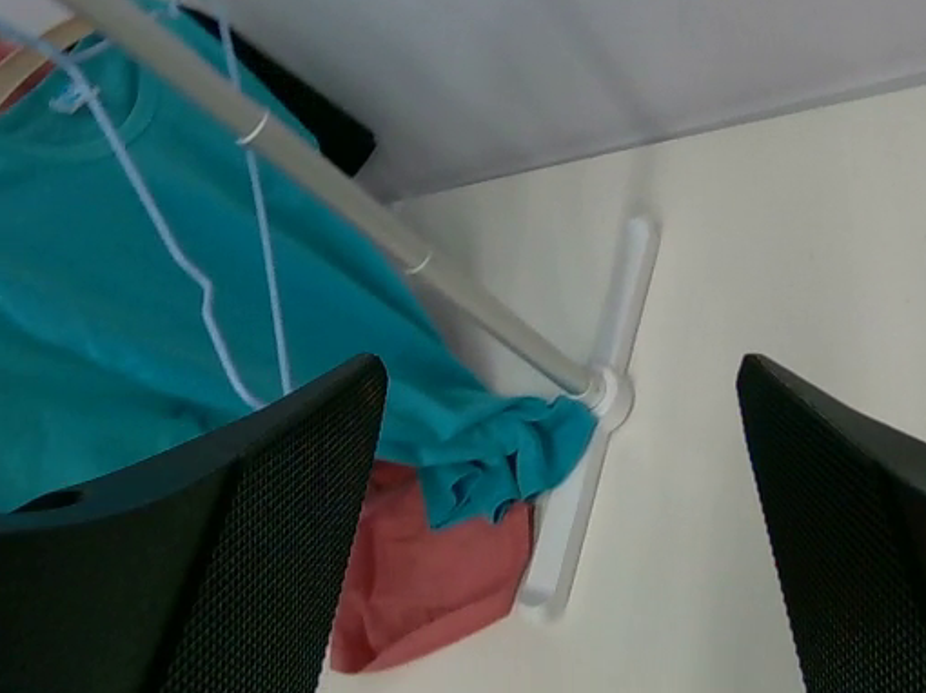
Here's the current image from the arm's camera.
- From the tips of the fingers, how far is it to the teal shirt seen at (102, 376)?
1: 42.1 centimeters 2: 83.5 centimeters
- 1
